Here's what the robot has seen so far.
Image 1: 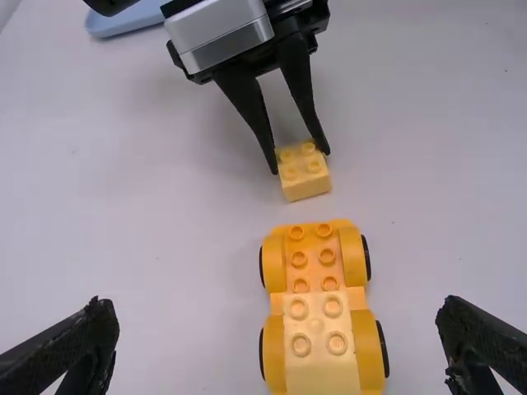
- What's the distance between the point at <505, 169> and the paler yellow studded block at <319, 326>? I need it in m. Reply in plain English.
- Roughly 0.167 m in a straight line.
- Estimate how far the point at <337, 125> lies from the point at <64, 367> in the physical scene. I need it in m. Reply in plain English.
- That's roughly 0.234 m.
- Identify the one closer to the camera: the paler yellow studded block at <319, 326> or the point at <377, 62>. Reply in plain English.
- The paler yellow studded block at <319, 326>, by the look of it.
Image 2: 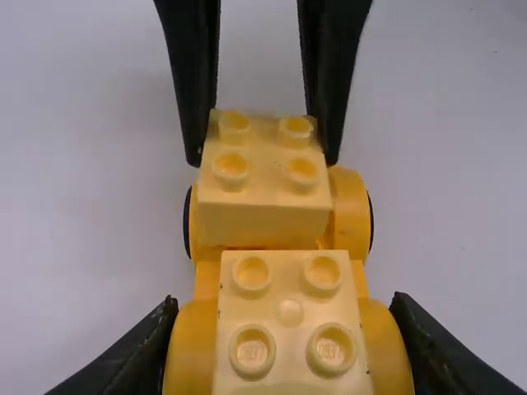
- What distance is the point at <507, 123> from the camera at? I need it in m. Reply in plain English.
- Depth: 0.174 m.
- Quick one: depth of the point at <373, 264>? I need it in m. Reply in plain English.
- It's roughly 0.122 m from the lens.
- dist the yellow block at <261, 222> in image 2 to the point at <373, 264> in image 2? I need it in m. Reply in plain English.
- Looks like 0.061 m.
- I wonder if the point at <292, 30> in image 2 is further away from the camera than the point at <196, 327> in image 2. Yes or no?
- yes
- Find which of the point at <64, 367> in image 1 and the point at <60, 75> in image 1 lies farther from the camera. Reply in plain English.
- It's the point at <60, 75> in image 1.
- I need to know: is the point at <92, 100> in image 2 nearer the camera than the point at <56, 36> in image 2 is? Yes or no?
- yes
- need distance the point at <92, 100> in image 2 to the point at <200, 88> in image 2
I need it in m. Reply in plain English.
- My estimate is 0.126 m.
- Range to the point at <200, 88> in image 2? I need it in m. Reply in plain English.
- The camera is 0.082 m from the point at <200, 88> in image 2.
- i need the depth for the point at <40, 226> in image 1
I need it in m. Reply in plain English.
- Around 0.266 m.
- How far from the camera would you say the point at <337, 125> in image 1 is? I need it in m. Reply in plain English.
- The camera is 0.258 m from the point at <337, 125> in image 1.
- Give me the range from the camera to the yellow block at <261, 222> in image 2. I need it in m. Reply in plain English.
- 0.081 m from the camera.
